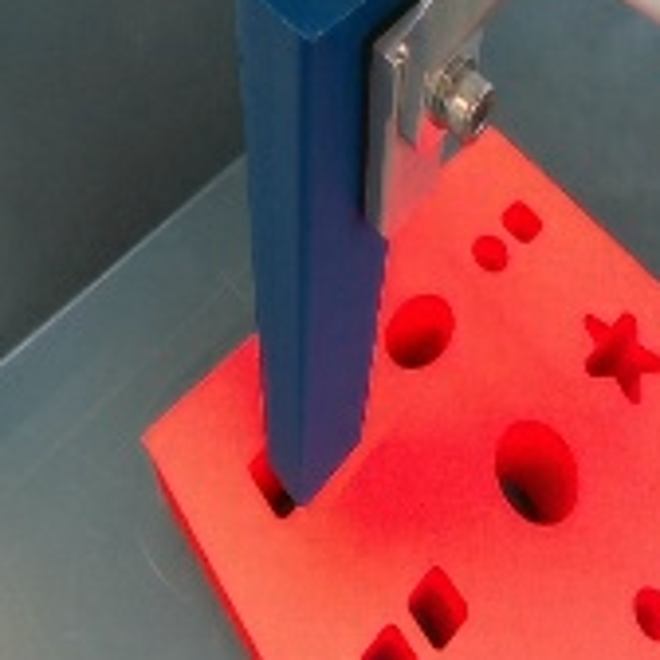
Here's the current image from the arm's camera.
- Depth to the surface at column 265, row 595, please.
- 9.4 inches
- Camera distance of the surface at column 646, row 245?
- 14.2 inches
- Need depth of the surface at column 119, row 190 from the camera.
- 13.6 inches
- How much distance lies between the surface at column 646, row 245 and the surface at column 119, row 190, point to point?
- 12.1 inches
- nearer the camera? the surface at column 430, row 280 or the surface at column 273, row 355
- The surface at column 273, row 355
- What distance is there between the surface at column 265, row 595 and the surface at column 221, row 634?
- 2.1 inches
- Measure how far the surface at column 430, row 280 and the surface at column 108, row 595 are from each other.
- 7.3 inches
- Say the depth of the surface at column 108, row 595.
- 11.2 inches
